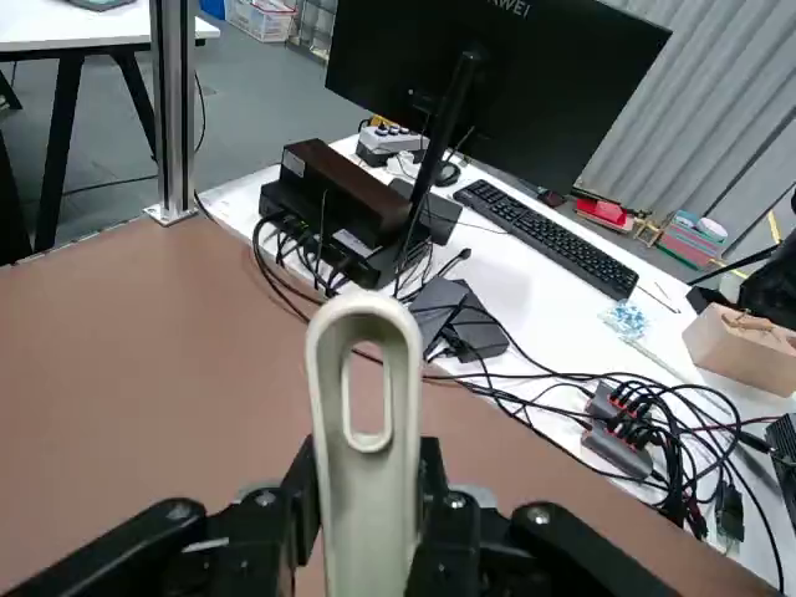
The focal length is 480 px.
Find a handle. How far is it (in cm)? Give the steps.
Location: (366, 469)
Edge pixels: (315, 444), (418, 444)
Apparent span = 418 - 315 = 103 px
Real span ~ 2.8 cm
Depth = focal length * real span / apparent span = 480 * 2.8 / 103 = 13.0 cm
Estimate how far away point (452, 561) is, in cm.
8.0
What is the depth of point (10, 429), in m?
0.474
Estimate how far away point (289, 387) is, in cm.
60.9
